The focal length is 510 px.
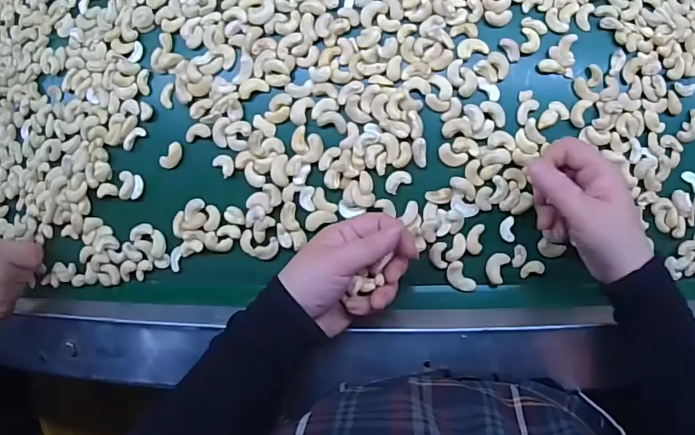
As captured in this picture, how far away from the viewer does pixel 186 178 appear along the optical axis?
0.431m

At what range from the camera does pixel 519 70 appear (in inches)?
15.83

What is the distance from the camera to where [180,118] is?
1.415ft

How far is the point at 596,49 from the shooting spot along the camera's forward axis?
0.394 meters

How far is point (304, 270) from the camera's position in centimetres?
34.9

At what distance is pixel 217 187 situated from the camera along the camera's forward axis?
16.80 inches

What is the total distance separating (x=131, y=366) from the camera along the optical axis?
427mm
